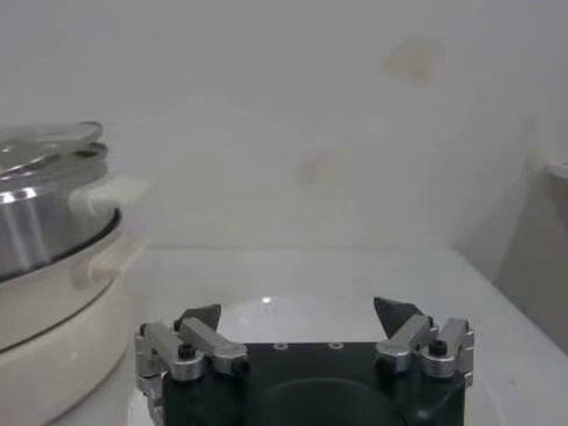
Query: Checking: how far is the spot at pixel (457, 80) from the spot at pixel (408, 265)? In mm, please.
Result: approximately 303 mm
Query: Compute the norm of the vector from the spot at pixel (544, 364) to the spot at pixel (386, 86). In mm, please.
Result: approximately 428 mm
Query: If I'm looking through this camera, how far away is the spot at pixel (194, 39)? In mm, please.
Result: approximately 576 mm
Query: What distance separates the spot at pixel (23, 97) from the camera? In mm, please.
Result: approximately 609 mm
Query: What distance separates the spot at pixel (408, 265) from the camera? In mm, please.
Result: approximately 625 mm
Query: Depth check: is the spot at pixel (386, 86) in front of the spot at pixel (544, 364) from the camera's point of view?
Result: no
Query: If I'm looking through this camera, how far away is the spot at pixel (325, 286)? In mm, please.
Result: approximately 559 mm
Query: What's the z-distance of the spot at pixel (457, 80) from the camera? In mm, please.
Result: approximately 601 mm
